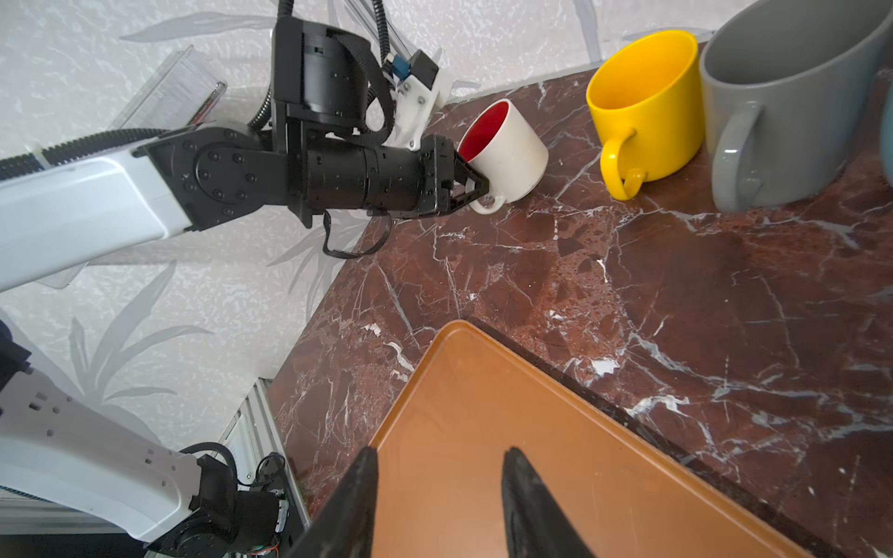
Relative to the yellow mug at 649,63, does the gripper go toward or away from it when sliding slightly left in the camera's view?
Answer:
Away from
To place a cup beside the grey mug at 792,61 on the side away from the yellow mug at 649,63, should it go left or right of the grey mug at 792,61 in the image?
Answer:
Right
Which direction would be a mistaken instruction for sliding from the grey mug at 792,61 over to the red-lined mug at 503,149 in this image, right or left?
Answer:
Right
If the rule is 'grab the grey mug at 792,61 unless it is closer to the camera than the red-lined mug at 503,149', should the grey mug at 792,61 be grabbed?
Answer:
No
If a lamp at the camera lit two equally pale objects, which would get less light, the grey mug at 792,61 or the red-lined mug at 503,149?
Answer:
The red-lined mug
